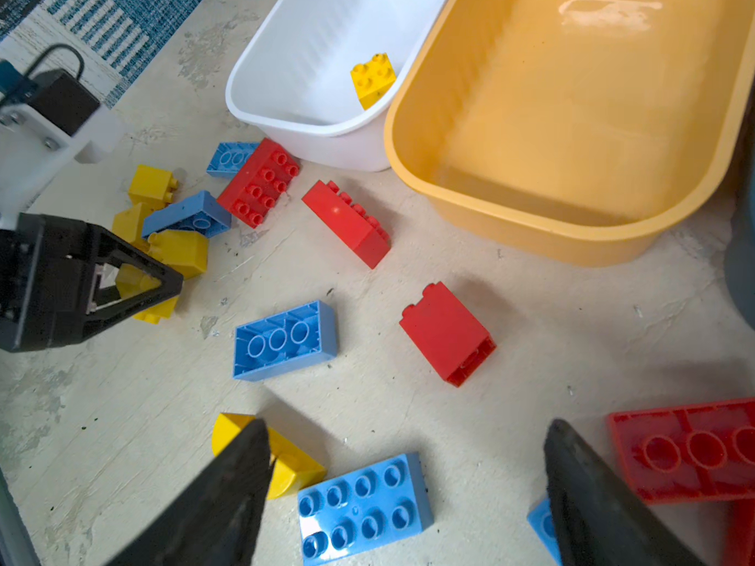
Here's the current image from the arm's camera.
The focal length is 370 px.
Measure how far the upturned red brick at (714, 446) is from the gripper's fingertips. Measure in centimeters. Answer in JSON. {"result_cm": 14.1}
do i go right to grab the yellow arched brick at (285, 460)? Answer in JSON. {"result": false}
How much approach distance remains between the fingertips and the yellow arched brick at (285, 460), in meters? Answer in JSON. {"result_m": 0.067}
